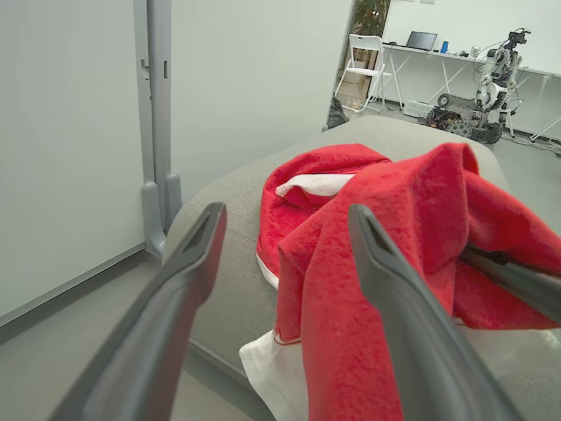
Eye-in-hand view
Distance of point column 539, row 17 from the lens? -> 2.651 m
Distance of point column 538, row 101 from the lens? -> 2.868 m
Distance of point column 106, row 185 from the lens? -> 0.616 m
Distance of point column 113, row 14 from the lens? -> 0.500 m
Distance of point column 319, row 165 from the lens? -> 0.416 m
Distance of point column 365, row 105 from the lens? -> 3.499 m
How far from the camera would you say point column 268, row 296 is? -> 0.395 m
